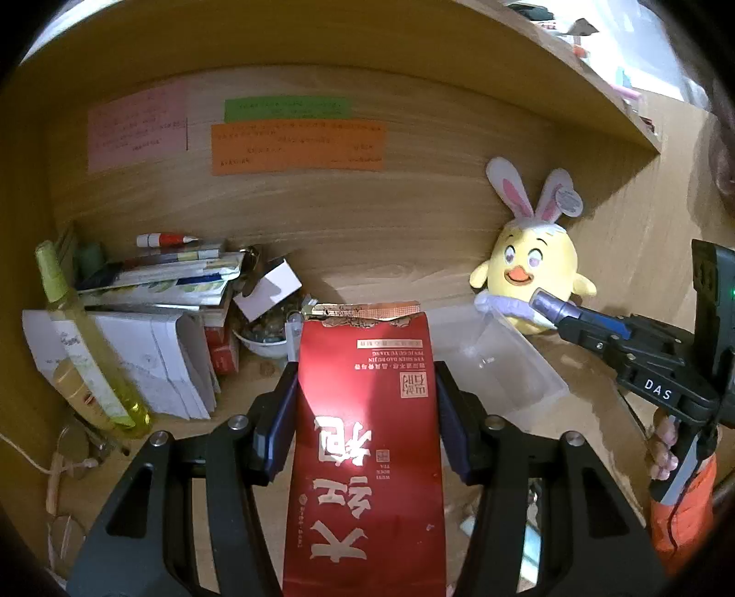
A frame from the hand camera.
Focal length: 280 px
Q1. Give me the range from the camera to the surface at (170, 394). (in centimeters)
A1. roughly 21.6 centimeters

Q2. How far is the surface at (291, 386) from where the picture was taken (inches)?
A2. roughly 3.8 inches

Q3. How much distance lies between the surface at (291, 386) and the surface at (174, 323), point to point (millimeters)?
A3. roughly 147 millimeters

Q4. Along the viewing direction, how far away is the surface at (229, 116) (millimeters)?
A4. roughly 239 millimeters

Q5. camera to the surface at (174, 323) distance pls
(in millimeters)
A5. roughly 180 millimeters

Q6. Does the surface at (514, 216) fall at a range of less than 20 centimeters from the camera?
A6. no

